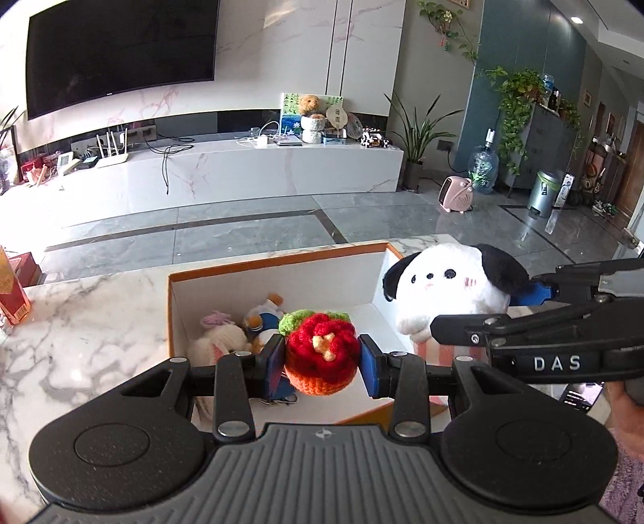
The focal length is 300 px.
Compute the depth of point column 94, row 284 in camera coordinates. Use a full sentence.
Along the camera's viewing axis, point column 94, row 284 is 43.7 cm out.
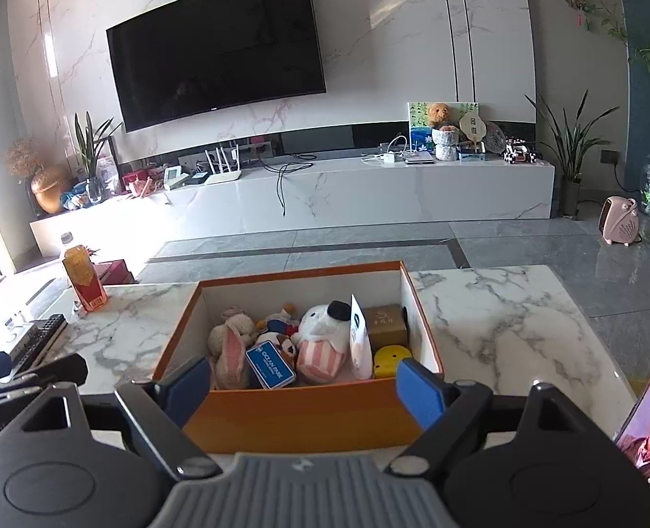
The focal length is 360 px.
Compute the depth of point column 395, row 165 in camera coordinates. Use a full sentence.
Along the camera's viewing axis, point column 395, row 165 is 173.7 cm out.
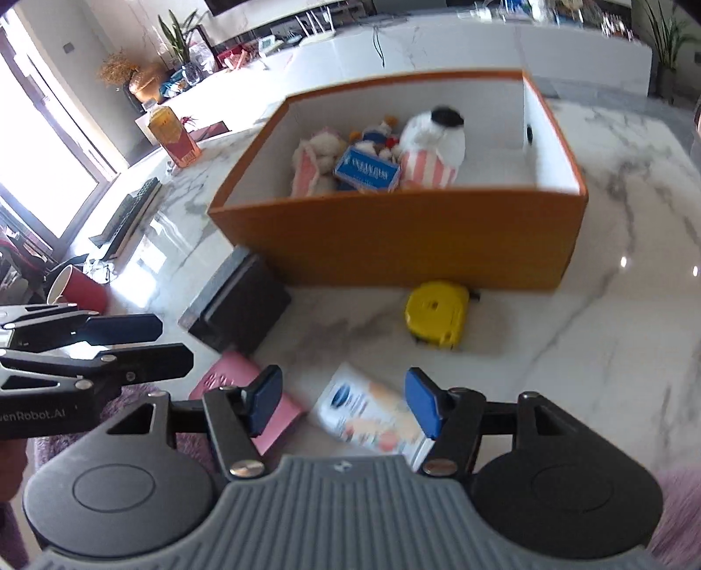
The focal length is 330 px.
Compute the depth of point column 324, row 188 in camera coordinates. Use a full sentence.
Along the camera's viewing axis, point column 324, row 188 is 34.3 cm out.
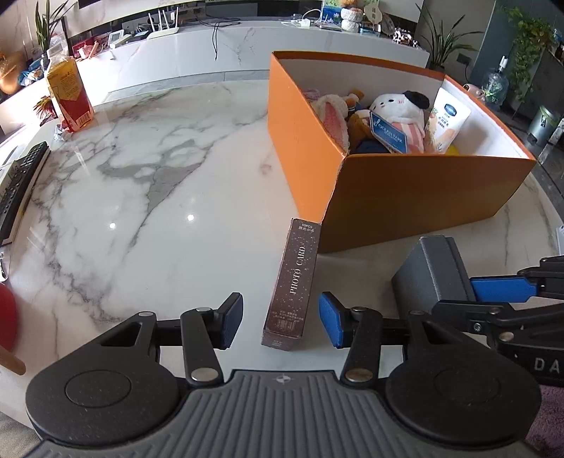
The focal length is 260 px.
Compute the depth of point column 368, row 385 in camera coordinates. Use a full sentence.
Along the camera's viewing axis, point column 368, row 385 is 5.7 cm out.
